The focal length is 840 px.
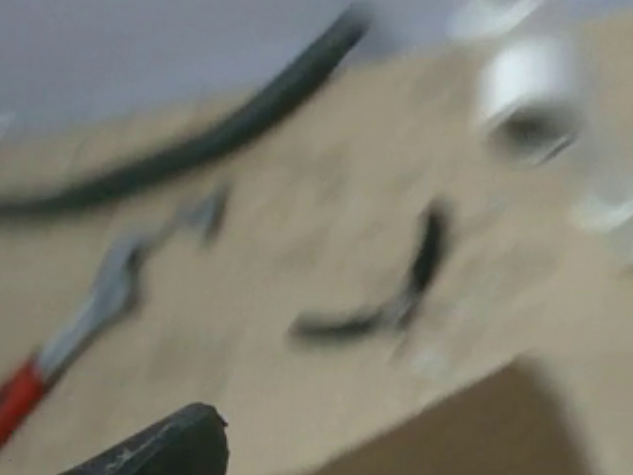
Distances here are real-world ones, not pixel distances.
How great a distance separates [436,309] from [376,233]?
0.078 m

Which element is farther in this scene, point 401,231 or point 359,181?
point 359,181

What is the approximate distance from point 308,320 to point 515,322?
13.5 cm

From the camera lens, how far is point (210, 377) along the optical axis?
0.537 metres

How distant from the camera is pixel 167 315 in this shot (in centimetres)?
59.2

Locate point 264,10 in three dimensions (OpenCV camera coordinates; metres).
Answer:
(-0.034, -0.164, 0.656)

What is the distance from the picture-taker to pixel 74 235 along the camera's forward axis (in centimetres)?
70.4

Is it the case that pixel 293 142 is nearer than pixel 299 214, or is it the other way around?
pixel 299 214

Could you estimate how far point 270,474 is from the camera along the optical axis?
46.9 cm

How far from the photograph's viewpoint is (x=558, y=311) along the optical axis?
1.386 feet

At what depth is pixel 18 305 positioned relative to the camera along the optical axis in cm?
69.3

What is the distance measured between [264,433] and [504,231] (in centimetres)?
17.9

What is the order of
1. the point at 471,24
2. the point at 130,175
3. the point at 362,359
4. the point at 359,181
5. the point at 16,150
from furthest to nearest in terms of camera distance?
the point at 16,150 → the point at 130,175 → the point at 359,181 → the point at 362,359 → the point at 471,24

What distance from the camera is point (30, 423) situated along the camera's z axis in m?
0.606

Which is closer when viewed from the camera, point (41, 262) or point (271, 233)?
point (271, 233)

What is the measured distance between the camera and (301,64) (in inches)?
24.78

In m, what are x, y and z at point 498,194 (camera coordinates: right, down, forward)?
(0.107, -0.025, 0.489)

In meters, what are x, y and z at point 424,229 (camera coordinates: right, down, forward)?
(0.064, -0.004, 0.496)

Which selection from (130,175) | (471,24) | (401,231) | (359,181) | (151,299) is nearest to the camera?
(471,24)

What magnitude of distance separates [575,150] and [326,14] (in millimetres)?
345

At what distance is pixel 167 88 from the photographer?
74.8cm

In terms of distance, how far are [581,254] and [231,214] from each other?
0.268m

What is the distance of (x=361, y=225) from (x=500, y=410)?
0.171 meters
